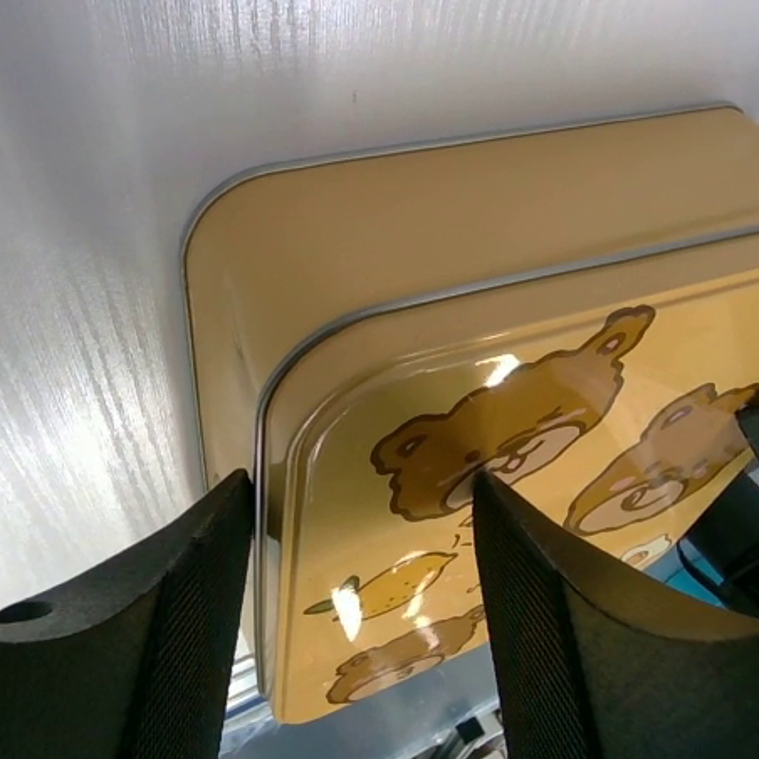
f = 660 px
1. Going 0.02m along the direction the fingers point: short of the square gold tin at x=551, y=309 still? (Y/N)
N
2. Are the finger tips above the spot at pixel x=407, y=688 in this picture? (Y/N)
Y
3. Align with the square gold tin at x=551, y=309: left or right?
right
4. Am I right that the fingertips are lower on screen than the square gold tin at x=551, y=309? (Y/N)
Y
